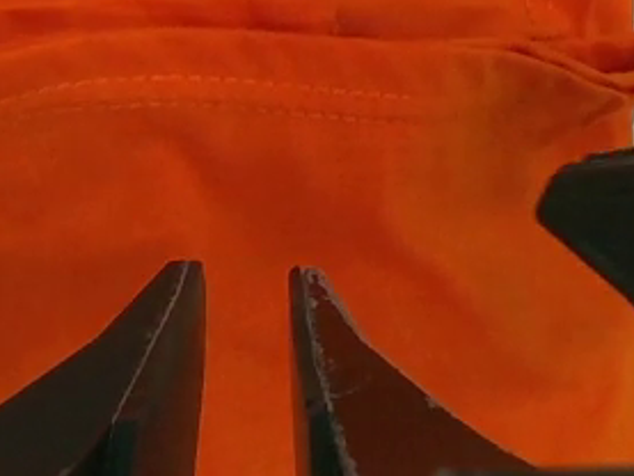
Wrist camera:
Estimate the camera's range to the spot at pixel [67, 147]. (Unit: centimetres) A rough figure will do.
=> Roughly 19 centimetres from the viewpoint.
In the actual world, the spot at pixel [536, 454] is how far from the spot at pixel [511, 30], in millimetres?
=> I get 125 millimetres.
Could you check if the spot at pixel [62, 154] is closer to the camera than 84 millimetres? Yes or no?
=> No.
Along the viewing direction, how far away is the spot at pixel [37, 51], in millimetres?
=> It's roughly 171 millimetres from the lens.
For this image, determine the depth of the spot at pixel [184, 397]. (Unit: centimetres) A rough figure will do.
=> Looks like 11 centimetres.
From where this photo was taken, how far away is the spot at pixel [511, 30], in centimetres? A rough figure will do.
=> I'd estimate 23 centimetres.
